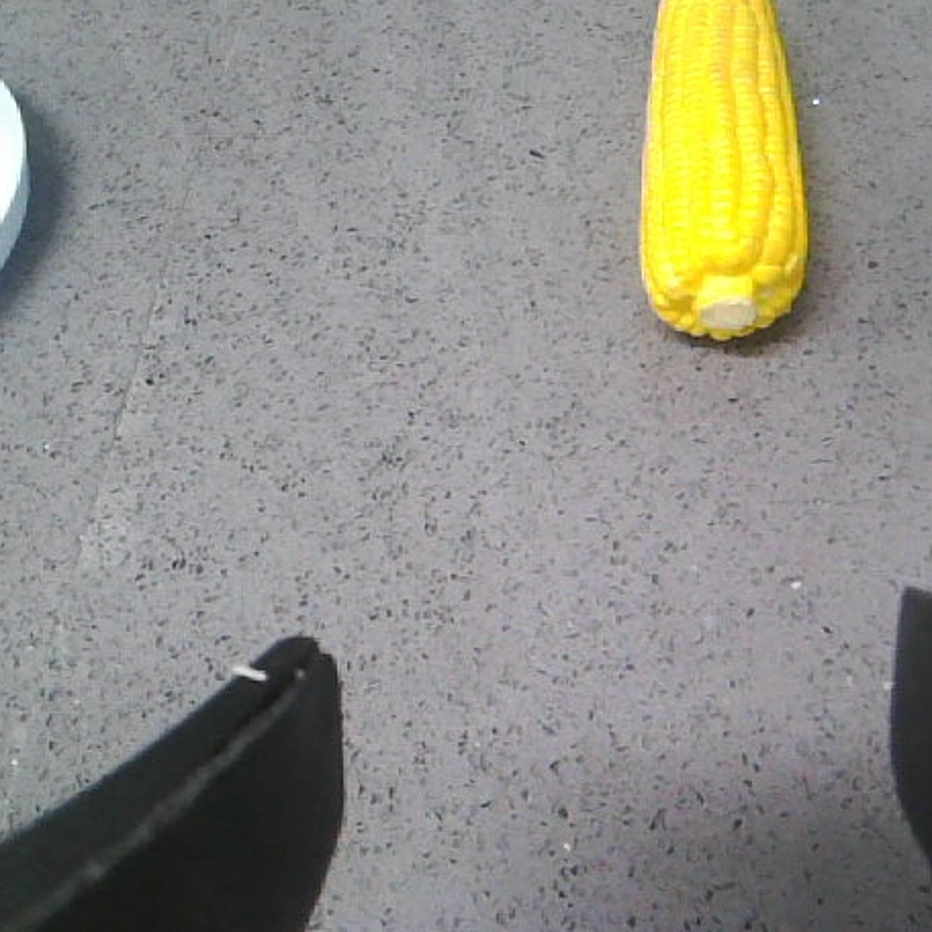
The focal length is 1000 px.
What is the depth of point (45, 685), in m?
0.264
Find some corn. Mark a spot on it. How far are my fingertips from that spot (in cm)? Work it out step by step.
Where the fingertips would meet: at (628, 704), depth ~ 11.7 cm
Corn: at (726, 150), depth ~ 30.0 cm
Forward = object depth - fingertip depth = 30.0 - 11.7 = 18.3 cm
Right of the fingertips ~ 3.4 cm
Down from the fingertips ~ -11.5 cm
Straight-line distance = sqrt(forward**2 + right**2 + down**2) = sqrt(18.3**2 + 3.4**2 + (-11.5)**2) = 21.9 cm
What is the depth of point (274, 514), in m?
0.289
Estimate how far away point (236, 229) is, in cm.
34.9
